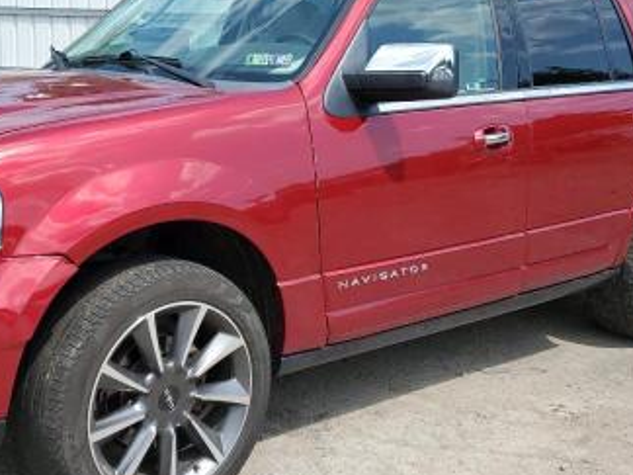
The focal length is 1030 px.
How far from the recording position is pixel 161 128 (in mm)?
3081

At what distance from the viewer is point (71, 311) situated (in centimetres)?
291

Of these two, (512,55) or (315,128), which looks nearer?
(315,128)

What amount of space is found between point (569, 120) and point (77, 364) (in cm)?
246

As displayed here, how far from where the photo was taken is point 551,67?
4.42 m

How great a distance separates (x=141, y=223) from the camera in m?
3.00

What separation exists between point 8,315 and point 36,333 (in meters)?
0.20

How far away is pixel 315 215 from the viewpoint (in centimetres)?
346

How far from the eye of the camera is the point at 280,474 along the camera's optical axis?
369 centimetres

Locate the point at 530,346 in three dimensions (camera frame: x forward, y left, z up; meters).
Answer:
(5.26, -1.06, -0.55)

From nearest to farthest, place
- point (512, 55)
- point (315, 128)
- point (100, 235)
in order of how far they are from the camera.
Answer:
point (100, 235), point (315, 128), point (512, 55)

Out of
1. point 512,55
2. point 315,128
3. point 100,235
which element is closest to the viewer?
point 100,235

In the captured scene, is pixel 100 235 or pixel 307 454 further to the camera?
pixel 307 454

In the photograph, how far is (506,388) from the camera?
15.3 feet

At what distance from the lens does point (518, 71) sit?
4258mm

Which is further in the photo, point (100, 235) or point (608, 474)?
point (608, 474)

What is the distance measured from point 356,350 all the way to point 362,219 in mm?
503

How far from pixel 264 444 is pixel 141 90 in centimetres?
143

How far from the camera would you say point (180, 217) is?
10.1ft

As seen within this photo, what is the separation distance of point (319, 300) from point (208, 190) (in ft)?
2.11

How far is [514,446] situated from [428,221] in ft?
3.12

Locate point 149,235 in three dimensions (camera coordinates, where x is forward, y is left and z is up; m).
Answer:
(3.27, 0.54, 0.01)

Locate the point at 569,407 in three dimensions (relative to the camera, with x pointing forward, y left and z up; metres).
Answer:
(4.48, -1.07, -0.72)
